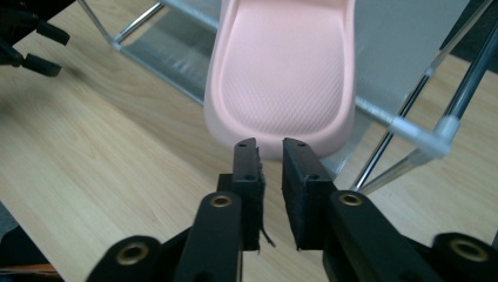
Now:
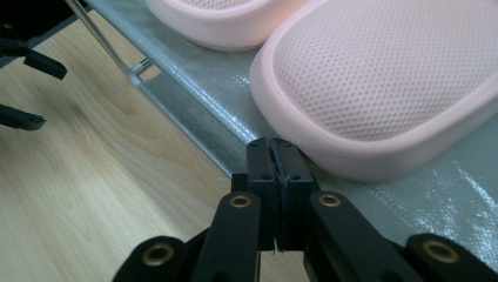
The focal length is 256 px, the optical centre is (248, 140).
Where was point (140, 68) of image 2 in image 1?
[120, 37]
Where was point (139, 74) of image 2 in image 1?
[120, 42]
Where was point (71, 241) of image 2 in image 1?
[79, 161]
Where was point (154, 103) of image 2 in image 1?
[134, 61]
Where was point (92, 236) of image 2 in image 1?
[96, 155]
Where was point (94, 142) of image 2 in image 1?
[89, 93]
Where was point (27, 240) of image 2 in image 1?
[45, 165]
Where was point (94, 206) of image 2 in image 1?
[95, 135]
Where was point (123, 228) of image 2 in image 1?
[119, 146]
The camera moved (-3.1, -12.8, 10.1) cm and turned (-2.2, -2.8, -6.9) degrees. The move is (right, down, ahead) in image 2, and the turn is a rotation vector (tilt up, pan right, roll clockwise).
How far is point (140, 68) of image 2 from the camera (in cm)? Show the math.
In image 1: (120, 37)
Lens distortion: small
Corrected for the turn = (120, 37) rotated by (2.2, 2.8, 6.9) degrees = (147, 14)
Parallax in y = 14 - 68 = -54 px
Pixels from centre = 14 - 140 = -126 px
Depth = (focal length * move down - pixels from centre * move ahead) / parallax = (256 * (-12.8) - (-126) * 10.1) / (-54) = (-3276.8 - (-1272.6)) / (-54) = -2004.2 / (-54) = 37.1 cm
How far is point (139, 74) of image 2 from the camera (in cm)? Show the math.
In image 1: (120, 42)
Lens distortion: small
Corrected for the turn = (120, 42) rotated by (2.2, 2.8, 6.9) degrees = (146, 19)
Parallax in y = 19 - 74 = -55 px
Pixels from centre = 19 - 140 = -121 px
Depth = (focal length * move down - pixels from centre * move ahead) / parallax = (256 * (-12.8) - (-121) * 10.1) / (-55) = (-3276.8 - (-1222.1)) / (-55) = -2054.7 / (-55) = 37.4 cm
